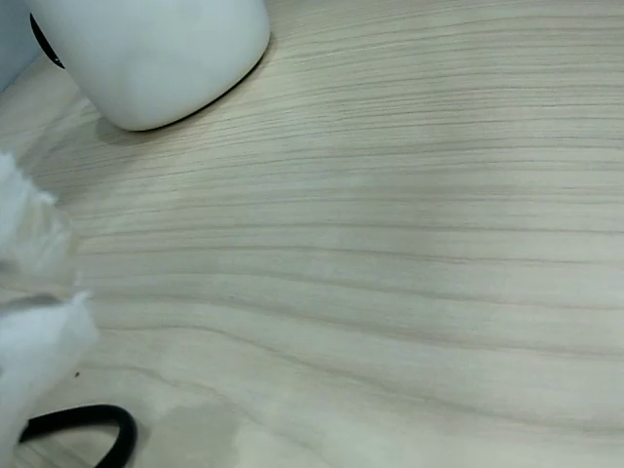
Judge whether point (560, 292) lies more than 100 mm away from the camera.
no
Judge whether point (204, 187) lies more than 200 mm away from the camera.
no
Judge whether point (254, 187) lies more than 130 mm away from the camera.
no
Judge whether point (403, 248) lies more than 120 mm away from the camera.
no
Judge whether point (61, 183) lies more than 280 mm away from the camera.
no
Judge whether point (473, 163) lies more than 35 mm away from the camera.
yes
